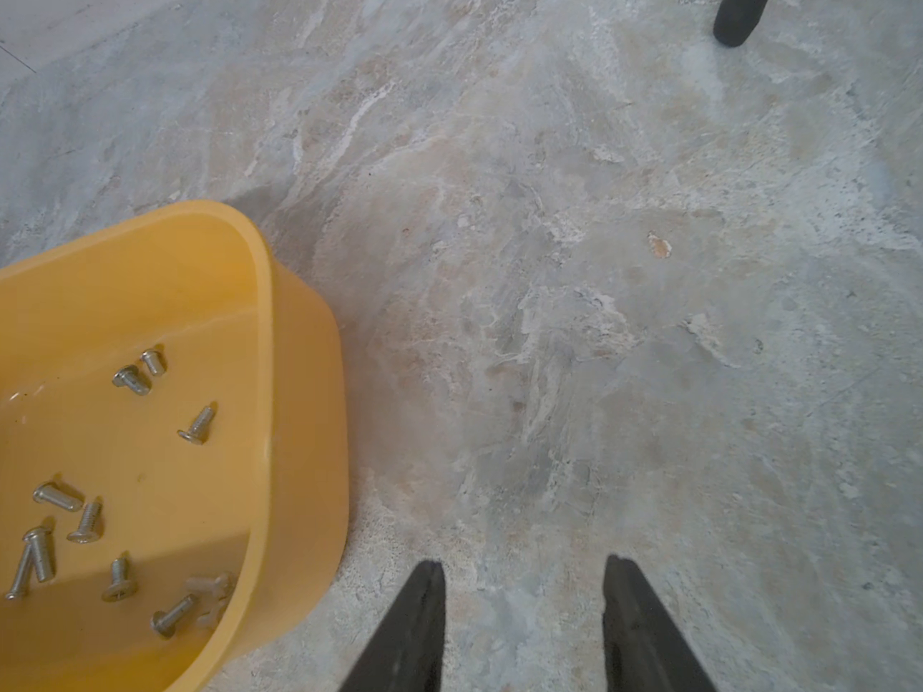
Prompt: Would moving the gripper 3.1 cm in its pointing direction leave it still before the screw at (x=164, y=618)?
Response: Yes

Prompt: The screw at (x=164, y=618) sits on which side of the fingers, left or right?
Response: Left

